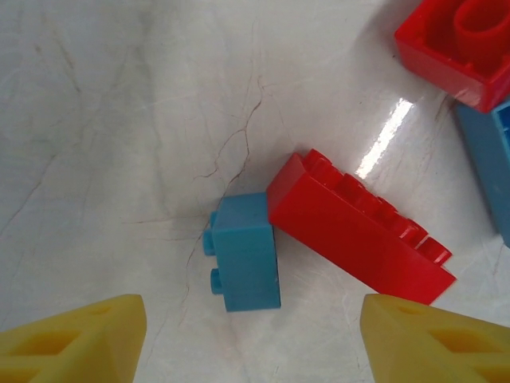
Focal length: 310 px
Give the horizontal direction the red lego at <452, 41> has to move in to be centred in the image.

left

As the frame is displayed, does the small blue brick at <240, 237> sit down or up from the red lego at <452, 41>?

down

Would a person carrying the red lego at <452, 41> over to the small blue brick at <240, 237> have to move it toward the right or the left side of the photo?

left

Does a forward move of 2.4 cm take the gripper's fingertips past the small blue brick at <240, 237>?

yes

